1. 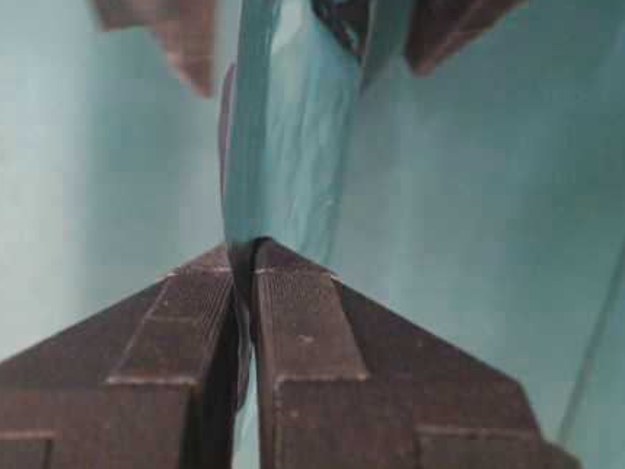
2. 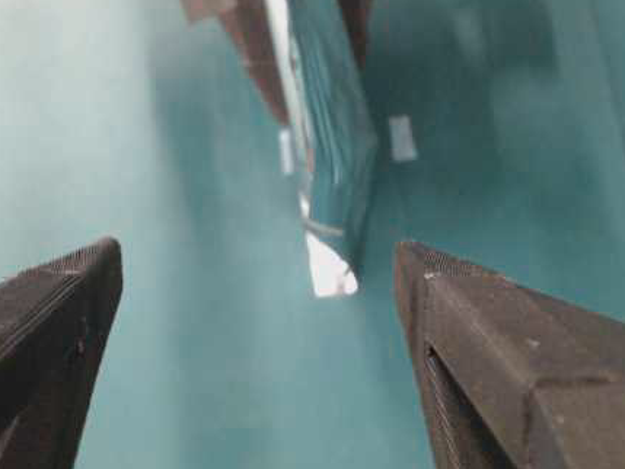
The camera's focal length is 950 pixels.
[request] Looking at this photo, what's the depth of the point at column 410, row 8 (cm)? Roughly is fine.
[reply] roughly 40 cm
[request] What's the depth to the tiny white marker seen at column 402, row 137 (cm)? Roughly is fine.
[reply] roughly 39 cm
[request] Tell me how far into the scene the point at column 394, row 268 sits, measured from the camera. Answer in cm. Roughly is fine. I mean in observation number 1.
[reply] roughly 34 cm
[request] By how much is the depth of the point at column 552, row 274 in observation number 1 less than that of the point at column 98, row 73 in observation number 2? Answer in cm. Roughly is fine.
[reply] 5 cm
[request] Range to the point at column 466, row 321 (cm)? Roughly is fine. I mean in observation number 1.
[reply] roughly 35 cm
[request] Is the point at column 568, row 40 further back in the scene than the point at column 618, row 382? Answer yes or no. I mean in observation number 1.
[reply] no
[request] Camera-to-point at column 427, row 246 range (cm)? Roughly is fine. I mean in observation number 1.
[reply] roughly 34 cm
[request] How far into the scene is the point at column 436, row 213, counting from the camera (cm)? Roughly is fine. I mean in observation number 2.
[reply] roughly 38 cm
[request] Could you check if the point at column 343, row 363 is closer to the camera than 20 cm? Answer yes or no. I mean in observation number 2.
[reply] no
